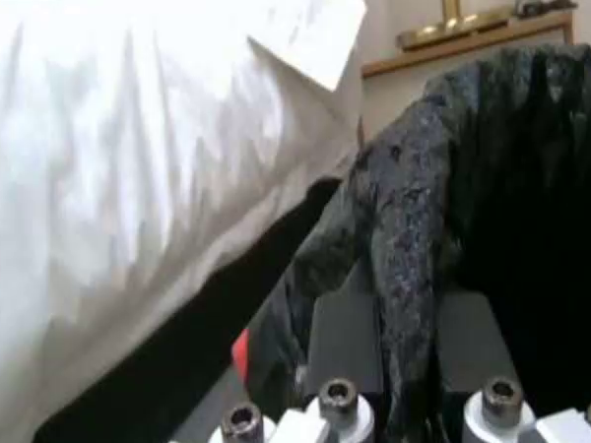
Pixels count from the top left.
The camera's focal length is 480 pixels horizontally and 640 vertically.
> Give me the depth of the spot at (346, 270).
a) 8.5 cm b) 15.5 cm
b
> Quick check: how far is the spot at (346, 270) from the spot at (138, 316)?
a) 33.5 cm b) 15.3 cm
a
> Could you estimate how far the spot at (193, 220) is from the camera?
a) 25.0 cm b) 220.1 cm c) 106.7 cm d) 51.7 cm
d
> What's the depth to the spot at (141, 148)?
a) 68.3 cm b) 23.2 cm c) 47.7 cm d) 33.3 cm
c
> The spot at (138, 316) or the spot at (217, 73), farther from camera?
a) the spot at (138, 316) b) the spot at (217, 73)
b
> Would you say the spot at (245, 215) or the spot at (366, 173) is farther from the camera?
a) the spot at (366, 173) b) the spot at (245, 215)
b
